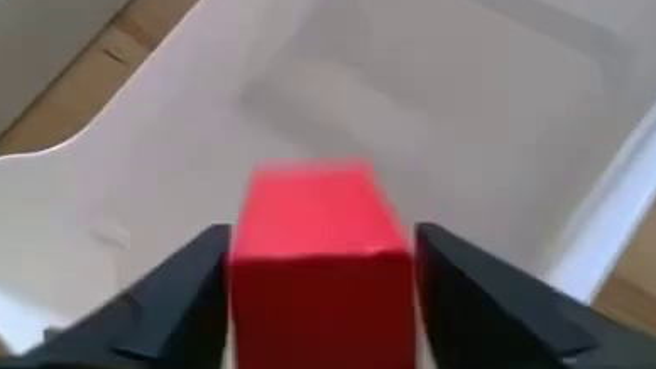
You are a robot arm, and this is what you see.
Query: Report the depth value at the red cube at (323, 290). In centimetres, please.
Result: 8.5 cm
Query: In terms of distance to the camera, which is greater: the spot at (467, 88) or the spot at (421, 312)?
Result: The spot at (467, 88)
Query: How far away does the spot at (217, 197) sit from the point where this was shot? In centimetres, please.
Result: 21.5 cm
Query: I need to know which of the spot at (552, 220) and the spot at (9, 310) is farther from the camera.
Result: The spot at (552, 220)
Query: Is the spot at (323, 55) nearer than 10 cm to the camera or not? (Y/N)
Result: N
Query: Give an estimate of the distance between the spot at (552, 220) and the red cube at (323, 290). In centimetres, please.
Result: 13.7 cm
